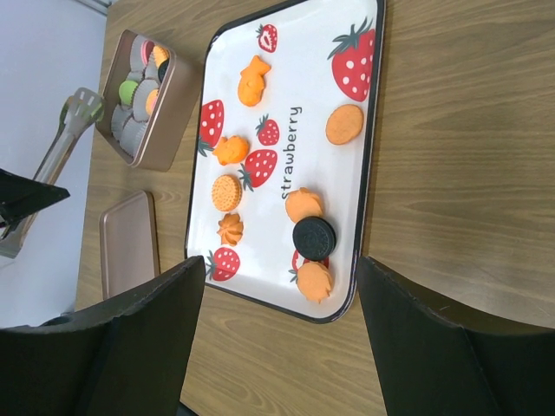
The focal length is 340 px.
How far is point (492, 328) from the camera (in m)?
0.066
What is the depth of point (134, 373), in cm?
7.9
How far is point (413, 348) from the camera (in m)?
0.088
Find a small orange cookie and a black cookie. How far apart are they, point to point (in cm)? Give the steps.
Small orange cookie: at (345, 121), depth ≈ 34.0 cm
Black cookie: at (315, 240), depth ≈ 34.1 cm
Offset in the image plane ≈ 12.3 cm
Depth offset = 34.1 - 34.0 = 0.1 cm
Distance = √(offset in the image plane² + depth offset²) = √(12.3² + 0.1²) = 12.3 cm
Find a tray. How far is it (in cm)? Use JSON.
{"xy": [303, 94], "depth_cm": 38.5}
